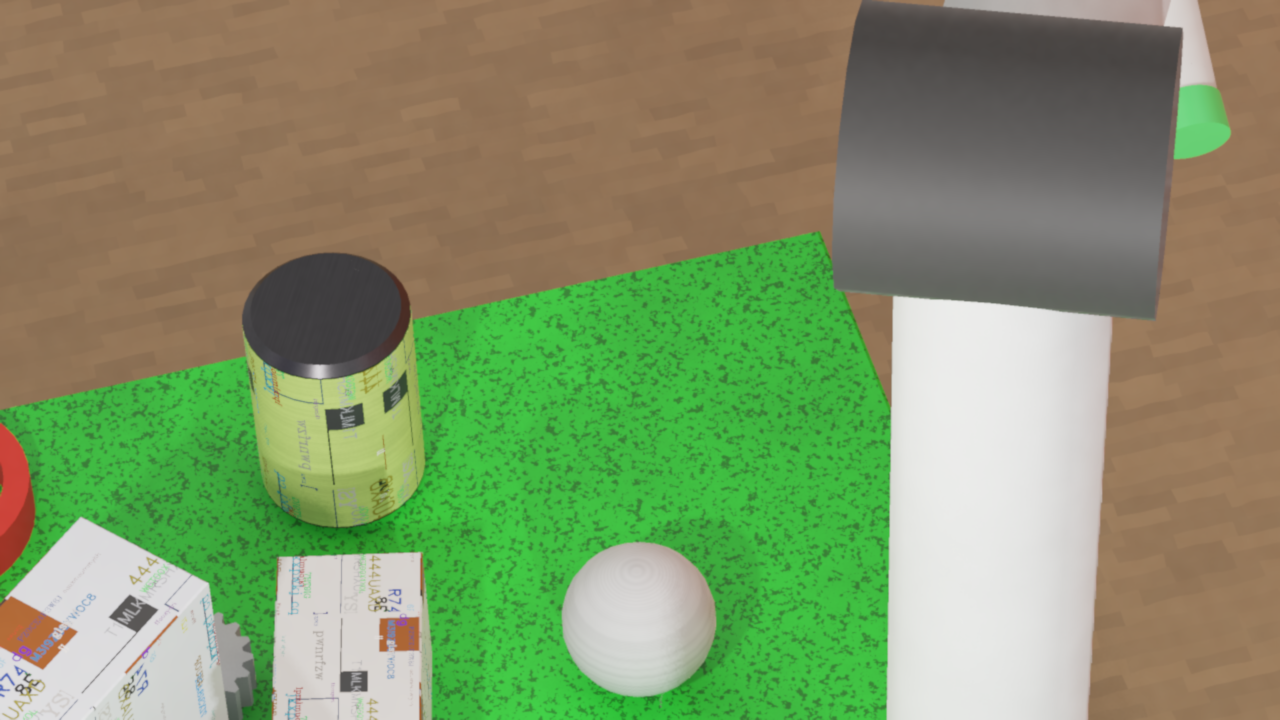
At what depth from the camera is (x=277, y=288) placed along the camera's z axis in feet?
7.359

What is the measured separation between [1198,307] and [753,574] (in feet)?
3.317

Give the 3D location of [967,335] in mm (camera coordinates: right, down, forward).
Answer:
(102, -8, 1588)

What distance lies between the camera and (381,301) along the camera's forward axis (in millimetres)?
2236

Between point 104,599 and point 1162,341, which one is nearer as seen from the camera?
point 104,599

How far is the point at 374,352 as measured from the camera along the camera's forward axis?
7.276 ft

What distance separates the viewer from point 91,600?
204.7 centimetres

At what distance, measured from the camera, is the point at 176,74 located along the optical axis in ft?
11.118

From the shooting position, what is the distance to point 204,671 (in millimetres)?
2082

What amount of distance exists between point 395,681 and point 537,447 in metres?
0.209

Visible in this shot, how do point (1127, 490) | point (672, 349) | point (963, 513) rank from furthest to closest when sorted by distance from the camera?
point (1127, 490) > point (672, 349) > point (963, 513)

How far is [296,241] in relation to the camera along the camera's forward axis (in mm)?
3286

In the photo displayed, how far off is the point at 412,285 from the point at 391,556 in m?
1.076

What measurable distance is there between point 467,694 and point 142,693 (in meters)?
0.226

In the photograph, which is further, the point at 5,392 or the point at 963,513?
the point at 5,392

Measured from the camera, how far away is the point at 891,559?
171.2 centimetres

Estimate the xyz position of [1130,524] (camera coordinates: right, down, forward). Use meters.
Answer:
(0.298, 0.100, 3.112)
